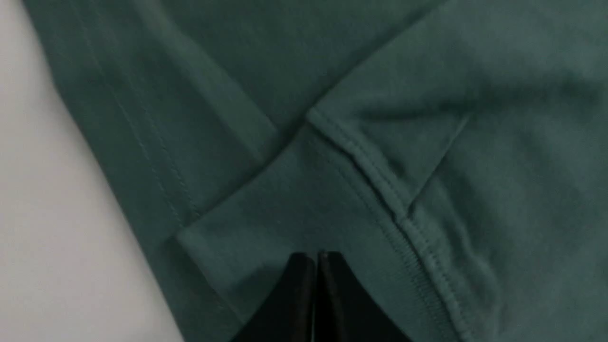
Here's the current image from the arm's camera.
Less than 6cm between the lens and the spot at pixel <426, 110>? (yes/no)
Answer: No.
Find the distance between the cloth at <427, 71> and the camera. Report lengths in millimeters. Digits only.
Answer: 123
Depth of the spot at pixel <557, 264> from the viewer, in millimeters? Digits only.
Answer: 126
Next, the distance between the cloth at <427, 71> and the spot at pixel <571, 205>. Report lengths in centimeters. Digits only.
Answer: 5.7
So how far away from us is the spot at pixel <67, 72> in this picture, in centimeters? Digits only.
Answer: 13.5
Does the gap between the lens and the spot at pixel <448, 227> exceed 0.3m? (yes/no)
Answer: No.
